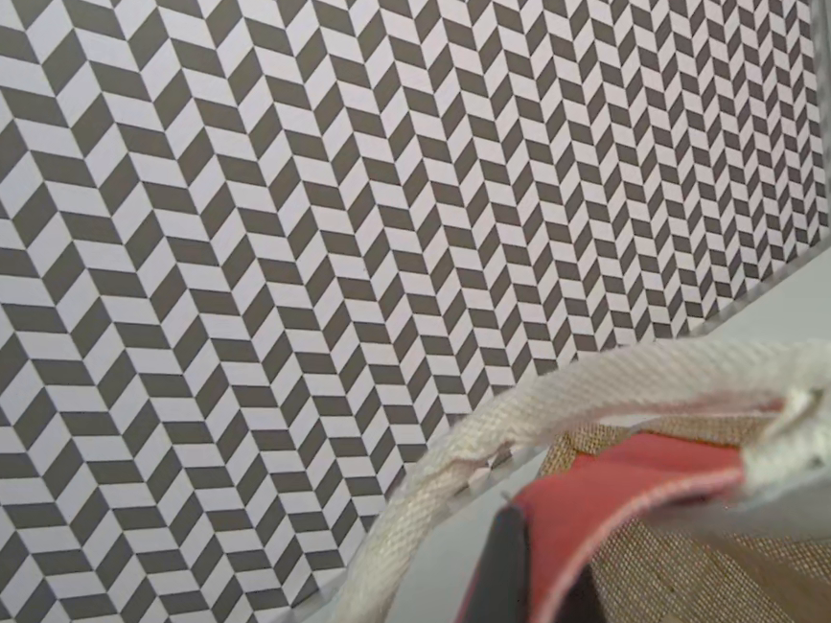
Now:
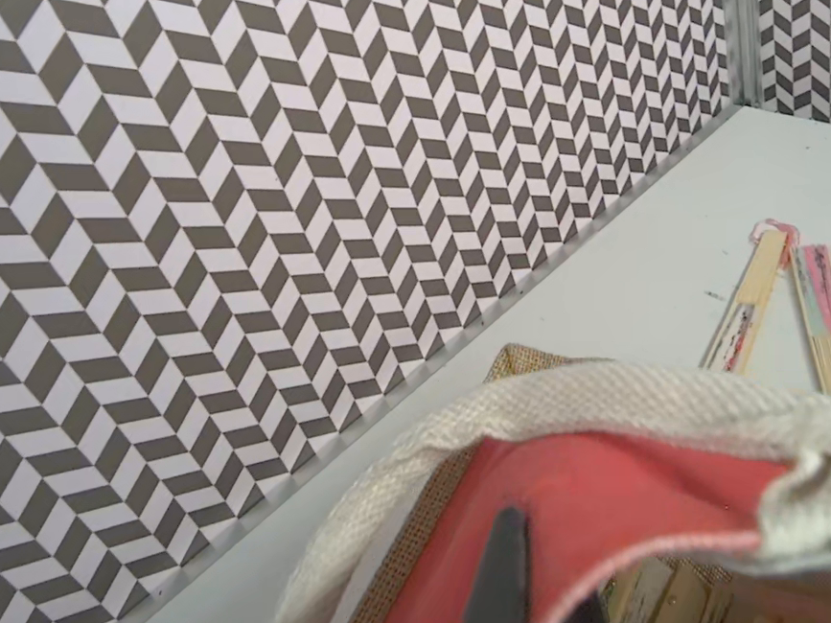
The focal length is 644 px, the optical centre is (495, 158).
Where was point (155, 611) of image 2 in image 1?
out of view
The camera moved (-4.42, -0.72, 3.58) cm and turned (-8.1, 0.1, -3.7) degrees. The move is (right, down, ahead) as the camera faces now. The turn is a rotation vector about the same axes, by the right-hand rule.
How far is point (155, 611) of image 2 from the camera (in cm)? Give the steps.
In image 1: out of view, so can't triangulate
Depth by eye ≈ 48.9 cm
